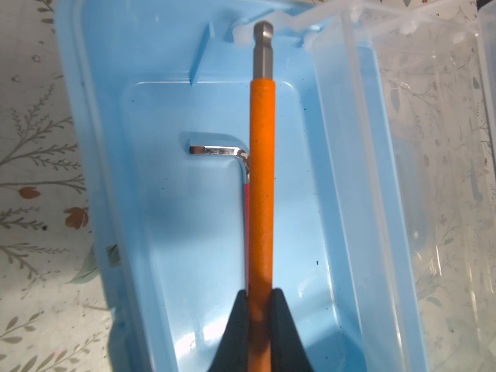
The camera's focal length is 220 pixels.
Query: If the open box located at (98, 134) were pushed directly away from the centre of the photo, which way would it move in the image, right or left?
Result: left
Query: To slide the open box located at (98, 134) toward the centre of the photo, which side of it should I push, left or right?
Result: left
